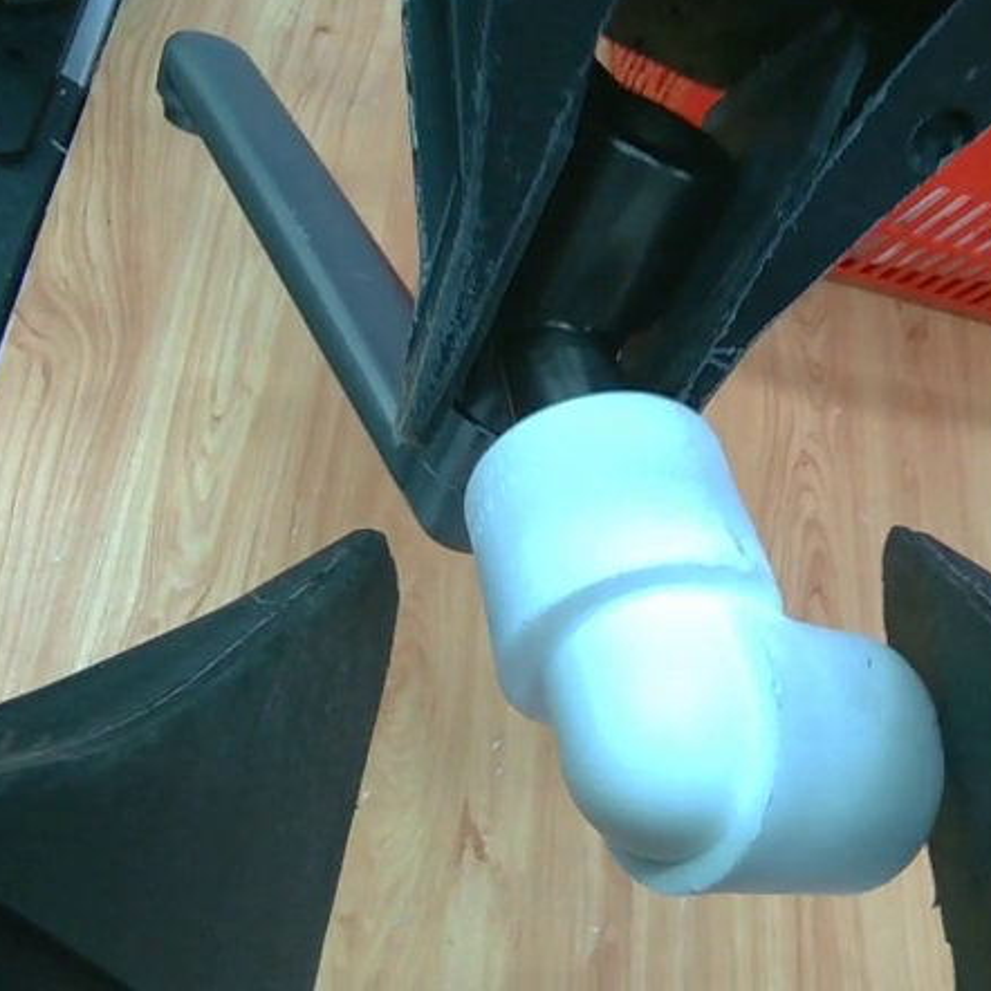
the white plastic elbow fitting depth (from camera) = 10.0 centimetres
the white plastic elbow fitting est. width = 3.1 centimetres
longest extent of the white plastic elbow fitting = 6.9 centimetres
